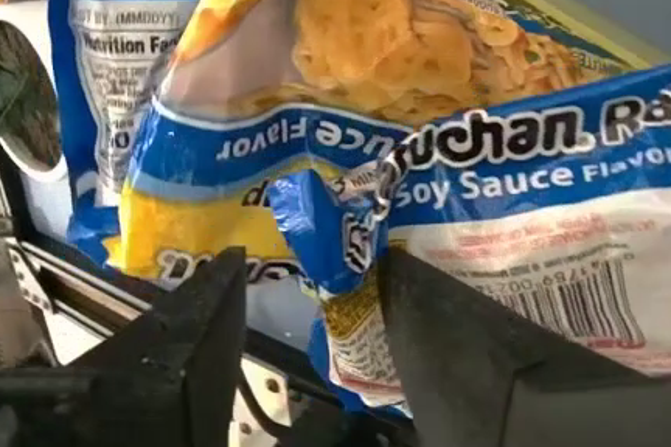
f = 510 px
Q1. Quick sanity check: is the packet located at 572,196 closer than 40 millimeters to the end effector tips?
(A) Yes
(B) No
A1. (B)

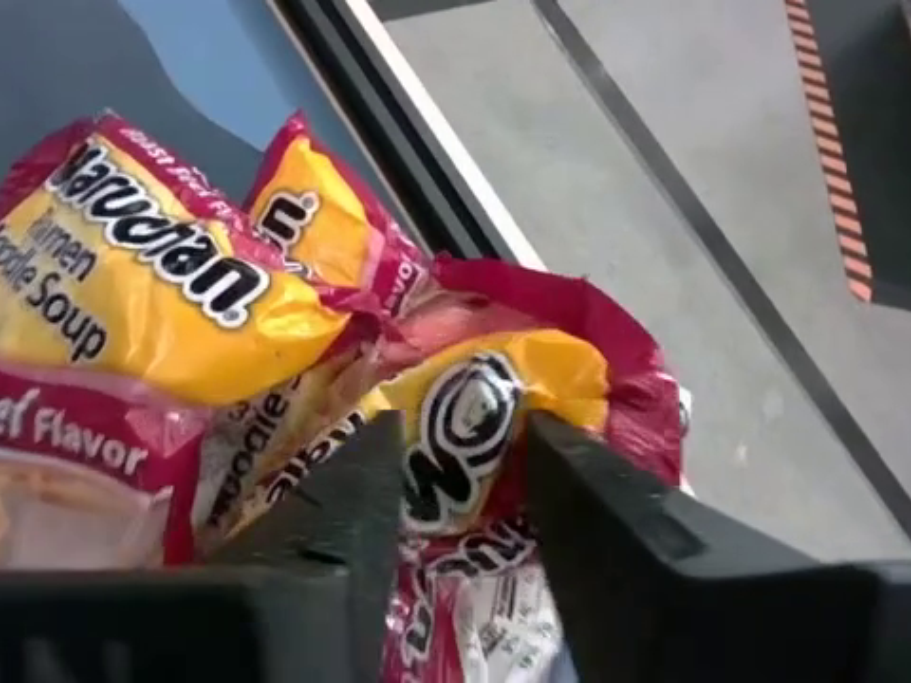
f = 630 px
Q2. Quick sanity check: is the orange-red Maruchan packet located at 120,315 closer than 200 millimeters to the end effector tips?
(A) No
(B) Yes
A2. (B)

